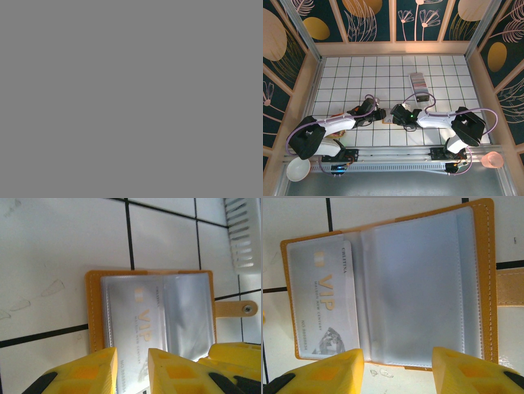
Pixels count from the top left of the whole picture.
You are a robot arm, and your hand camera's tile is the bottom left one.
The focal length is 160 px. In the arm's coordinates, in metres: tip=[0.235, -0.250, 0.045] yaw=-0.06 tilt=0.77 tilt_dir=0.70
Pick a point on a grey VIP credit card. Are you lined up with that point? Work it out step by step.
Grey VIP credit card: at (138, 316)
Where the gripper would land, going straight down: (109, 345)
Gap right in the image ≈ 0.027 m
Gap up in the image ≈ 0.020 m
Image right, in the arm's axes = (cos(yaw), sin(yaw)) = (cos(-0.06), sin(-0.06)) = (0.998, -0.060)
Image up, in the arm's axes = (-sin(yaw), cos(yaw)) = (0.060, 0.998)
Move = gap right × image right + gap up × image up = 0.027 × (0.998, -0.060) + 0.020 × (0.060, 0.998) = (0.028, 0.018) m
Target = tip + move = (0.235, -0.250) + (0.028, 0.018) = (0.263, -0.232) m
Distance to move = √(0.028² + 0.018²) = 0.033 m
Lined up (within 0.02 m)? 0.033 ≥ 0.02, so no
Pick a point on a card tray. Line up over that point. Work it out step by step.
Card tray: at (242, 234)
Where the gripper would land, going straight down: (109, 345)
Gap right in the image ≈ 0.189 m
Gap up in the image ≈ 0.122 m
Image right, in the arm's axes = (cos(yaw), sin(yaw)) = (cos(-0.06), sin(-0.06)) = (0.998, -0.060)
Image up, in the arm's axes = (-sin(yaw), cos(yaw)) = (0.060, 0.998)
Move = gap right × image right + gap up × image up = 0.189 × (0.998, -0.060) + 0.122 × (0.060, 0.998) = (0.196, 0.110) m
Target = tip + move = (0.235, -0.250) + (0.196, 0.110) = (0.431, -0.140) m
Distance to move = √(0.196² + 0.110²) = 0.225 m
Lined up before moving (within 0.02 m)? 0.225 ≥ 0.02, so no
